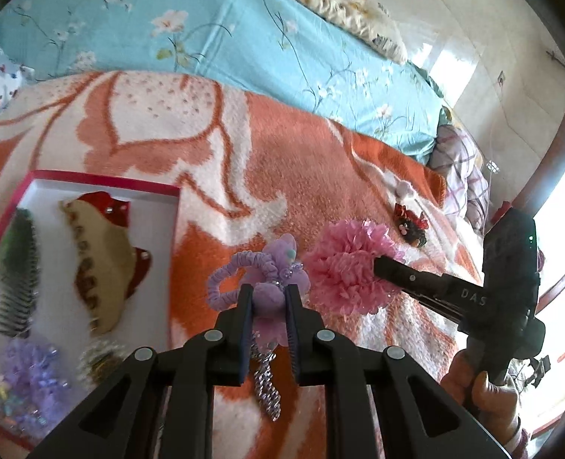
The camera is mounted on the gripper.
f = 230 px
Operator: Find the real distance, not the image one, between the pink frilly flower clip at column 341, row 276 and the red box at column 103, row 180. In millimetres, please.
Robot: Around 268 millimetres, point to point.
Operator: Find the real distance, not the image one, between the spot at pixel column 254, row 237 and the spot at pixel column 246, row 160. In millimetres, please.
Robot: Around 140 millimetres, point to point.
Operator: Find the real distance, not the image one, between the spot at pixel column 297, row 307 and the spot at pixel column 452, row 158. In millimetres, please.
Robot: Around 894 millimetres, point to point.
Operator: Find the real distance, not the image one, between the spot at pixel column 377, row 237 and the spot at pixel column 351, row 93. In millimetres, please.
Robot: Around 467 millimetres, point to point.
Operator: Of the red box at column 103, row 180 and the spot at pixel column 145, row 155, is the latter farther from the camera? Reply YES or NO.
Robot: YES.
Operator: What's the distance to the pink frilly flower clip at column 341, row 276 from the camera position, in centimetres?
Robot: Around 19.8 centimetres.
